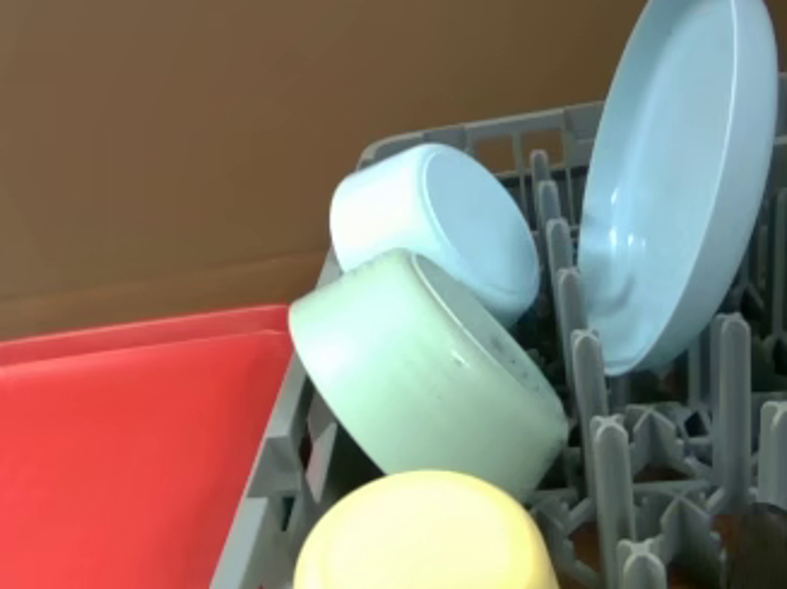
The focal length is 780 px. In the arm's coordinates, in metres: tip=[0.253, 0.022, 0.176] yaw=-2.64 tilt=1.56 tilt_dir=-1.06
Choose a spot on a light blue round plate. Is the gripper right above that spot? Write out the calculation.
Light blue round plate: pixel (687, 126)
Where the gripper would land: below the picture
Gap right in the picture: about 0.146 m
Gap up in the picture: about 0.294 m
Picture right, in the arm's axes = (cos(yaw), sin(yaw)) = (cos(-2.64), sin(-2.64)) = (-0.877, -0.481)
Picture up, in the arm's axes = (-sin(yaw), cos(yaw)) = (0.481, -0.877)
Move = gap right * picture right + gap up * picture up = 0.146 * (-0.877, -0.481) + 0.294 * (0.481, -0.877) = (0.013, -0.328) m
Goal = tip + move = (0.253, 0.022) + (0.013, -0.328) = (0.266, -0.306) m
Length of the move = sqrt(0.013^2 + (-0.328)^2) = 0.328 m
Lined up (within 0.02 m)? 0.328 >= 0.02, so no
